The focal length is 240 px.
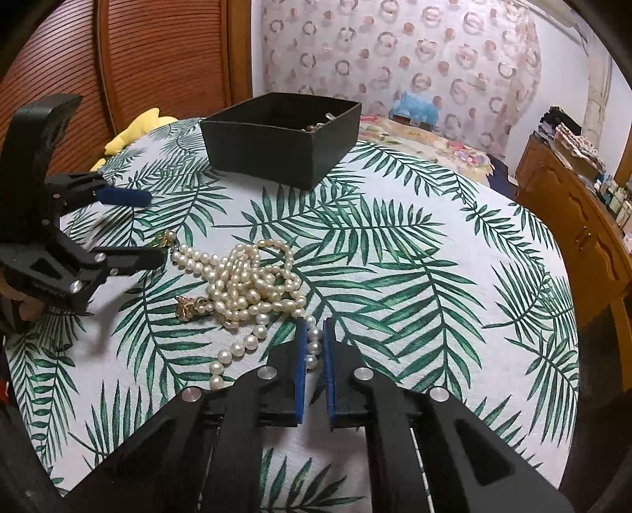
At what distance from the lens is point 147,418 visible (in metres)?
0.091

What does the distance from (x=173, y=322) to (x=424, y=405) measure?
138 mm

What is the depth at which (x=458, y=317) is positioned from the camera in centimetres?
13.4

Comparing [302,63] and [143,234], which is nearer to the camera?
[143,234]

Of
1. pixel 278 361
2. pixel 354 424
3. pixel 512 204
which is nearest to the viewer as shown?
pixel 354 424

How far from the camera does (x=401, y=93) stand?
147.8cm

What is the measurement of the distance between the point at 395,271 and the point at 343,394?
102 mm

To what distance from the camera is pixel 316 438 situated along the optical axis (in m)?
0.095

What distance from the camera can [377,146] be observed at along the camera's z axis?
0.271m

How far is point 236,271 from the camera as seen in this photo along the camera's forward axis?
14.1cm

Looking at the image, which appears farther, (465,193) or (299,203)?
(465,193)

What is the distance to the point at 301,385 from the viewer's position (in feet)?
0.254

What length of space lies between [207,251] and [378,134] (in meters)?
1.128

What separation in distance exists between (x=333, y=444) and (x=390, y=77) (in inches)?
83.71

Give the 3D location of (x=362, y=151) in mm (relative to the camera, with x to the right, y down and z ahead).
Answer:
(56, -135, 260)

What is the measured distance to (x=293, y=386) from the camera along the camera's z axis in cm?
7.6

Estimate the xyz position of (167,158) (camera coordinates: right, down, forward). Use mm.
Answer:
(-199, -146, 261)
